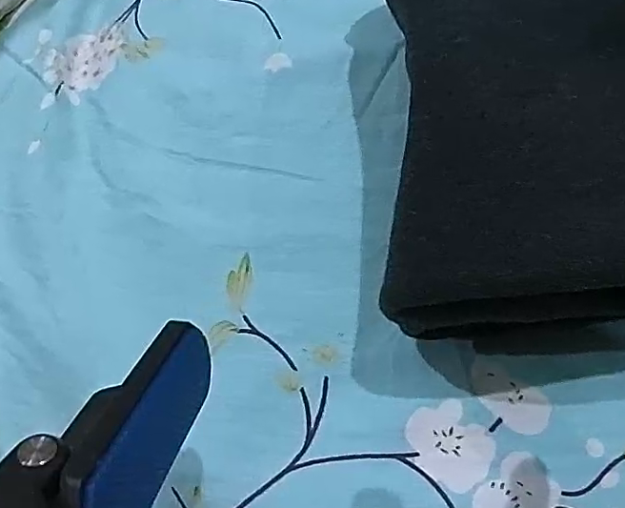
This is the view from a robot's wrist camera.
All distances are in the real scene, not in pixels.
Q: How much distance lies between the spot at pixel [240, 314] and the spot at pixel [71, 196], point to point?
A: The straight-line distance between the spot at pixel [240, 314] and the spot at pixel [71, 196] is 102mm.
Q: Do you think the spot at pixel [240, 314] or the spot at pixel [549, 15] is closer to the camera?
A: Between the spot at pixel [240, 314] and the spot at pixel [549, 15], the one more in the foreground is the spot at pixel [549, 15].
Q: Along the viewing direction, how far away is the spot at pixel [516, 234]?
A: The distance from the camera to the spot at pixel [516, 234] is 141mm.
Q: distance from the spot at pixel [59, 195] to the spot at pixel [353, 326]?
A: Measured in 3D, the distance from the spot at pixel [59, 195] to the spot at pixel [353, 326] is 147mm.
